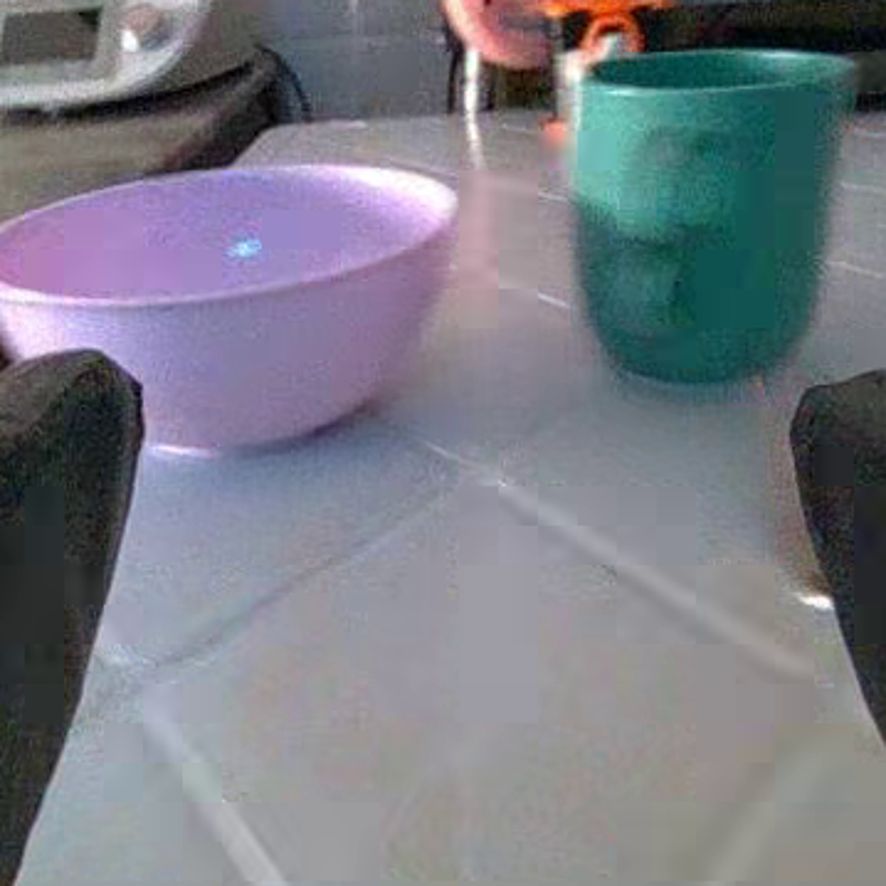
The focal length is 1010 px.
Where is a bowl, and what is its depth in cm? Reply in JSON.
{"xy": [262, 294], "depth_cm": 25.2}
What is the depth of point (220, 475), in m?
0.282
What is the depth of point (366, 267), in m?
0.265
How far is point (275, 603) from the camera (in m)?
0.228
